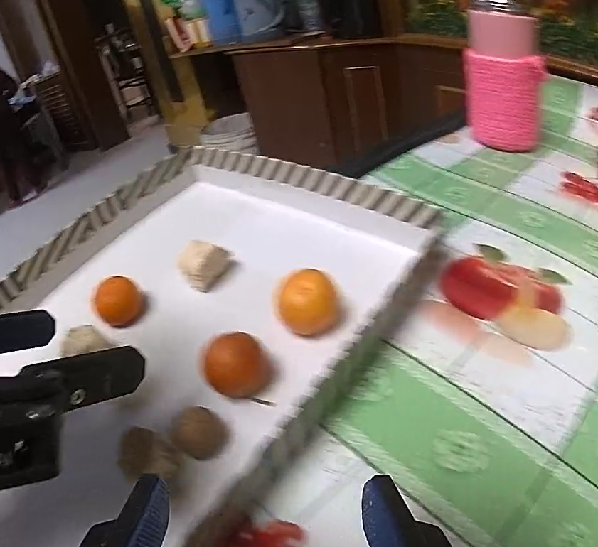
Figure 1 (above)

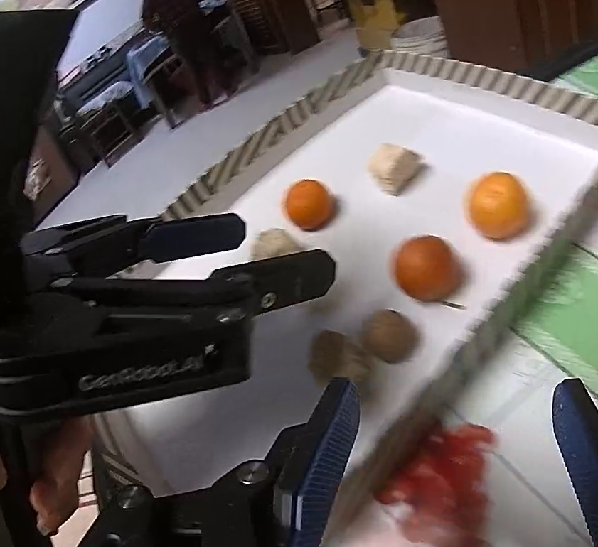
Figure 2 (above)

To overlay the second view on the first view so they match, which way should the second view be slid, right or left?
left

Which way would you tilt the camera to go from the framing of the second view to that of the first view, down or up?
up

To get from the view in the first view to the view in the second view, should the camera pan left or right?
left

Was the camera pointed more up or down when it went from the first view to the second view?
down

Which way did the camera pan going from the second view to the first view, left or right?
right

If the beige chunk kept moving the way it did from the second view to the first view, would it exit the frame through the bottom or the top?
the bottom

